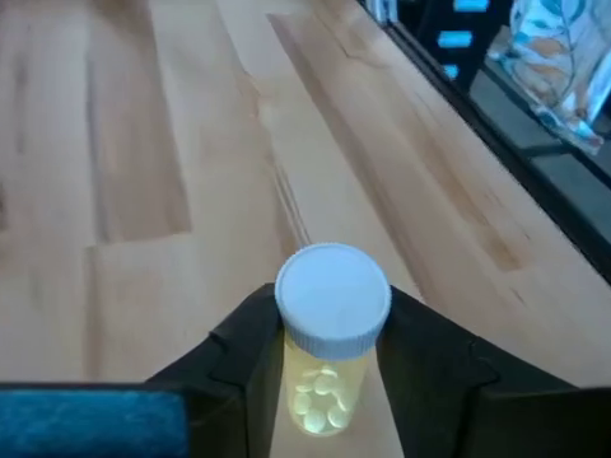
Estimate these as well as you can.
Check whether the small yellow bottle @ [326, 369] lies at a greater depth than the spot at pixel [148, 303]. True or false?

False.

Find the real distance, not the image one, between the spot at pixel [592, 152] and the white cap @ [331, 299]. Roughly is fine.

89 inches.

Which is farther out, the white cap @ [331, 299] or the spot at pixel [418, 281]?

The spot at pixel [418, 281].

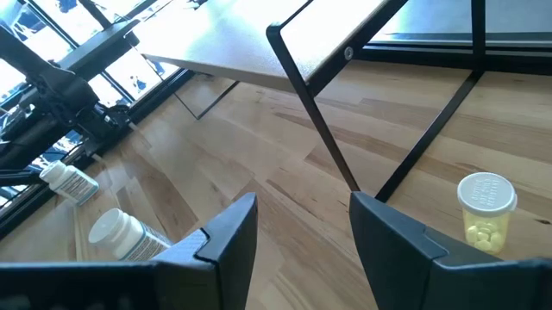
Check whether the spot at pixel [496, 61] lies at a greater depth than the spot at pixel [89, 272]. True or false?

True.

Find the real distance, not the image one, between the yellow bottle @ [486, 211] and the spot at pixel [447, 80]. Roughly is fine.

8 inches.

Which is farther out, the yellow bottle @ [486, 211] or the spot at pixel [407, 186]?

The spot at pixel [407, 186].

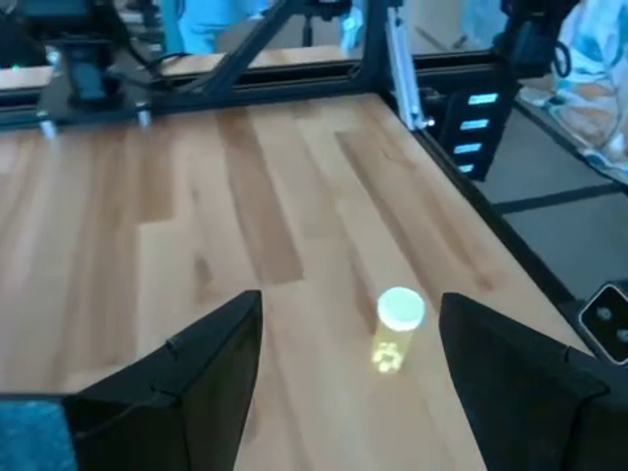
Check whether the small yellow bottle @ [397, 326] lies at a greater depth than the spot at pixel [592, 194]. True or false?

False.

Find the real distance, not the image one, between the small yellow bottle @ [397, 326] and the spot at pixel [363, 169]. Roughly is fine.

10 inches.

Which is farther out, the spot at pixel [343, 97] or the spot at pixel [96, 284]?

The spot at pixel [343, 97].

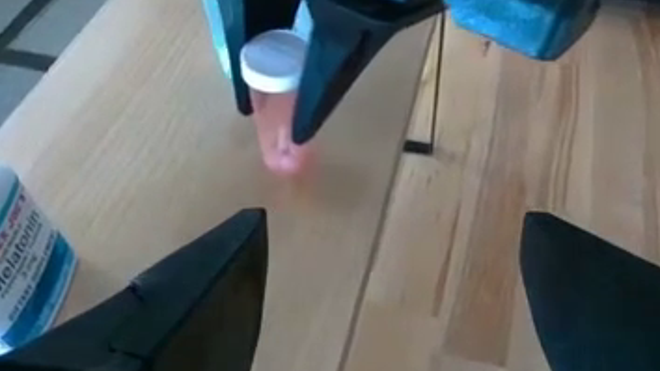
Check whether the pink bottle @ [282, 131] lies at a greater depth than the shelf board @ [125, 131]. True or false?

False.

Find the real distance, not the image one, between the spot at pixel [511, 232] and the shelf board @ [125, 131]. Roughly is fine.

10 inches.

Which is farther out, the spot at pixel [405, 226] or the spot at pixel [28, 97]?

The spot at pixel [405, 226].

